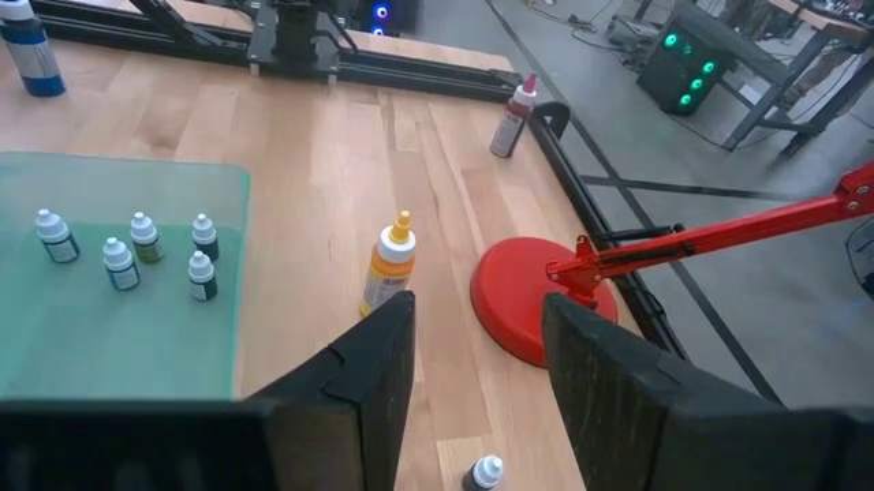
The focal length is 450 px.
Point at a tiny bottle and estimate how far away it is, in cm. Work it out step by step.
Pixel: (52, 231)
Edges: (42, 209), (68, 261)
Size in the image = sqrt((68 - 42)^2 + (261 - 209)^2) = 58 px
Physical size ≈ 4.7 cm
Distance = focal length * physical size / size in the image = 450 * 4.7 / 58 = 36.5 cm
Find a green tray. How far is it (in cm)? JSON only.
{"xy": [99, 341], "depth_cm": 32.2}
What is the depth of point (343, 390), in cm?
6.1
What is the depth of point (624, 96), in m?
3.504
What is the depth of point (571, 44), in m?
4.066
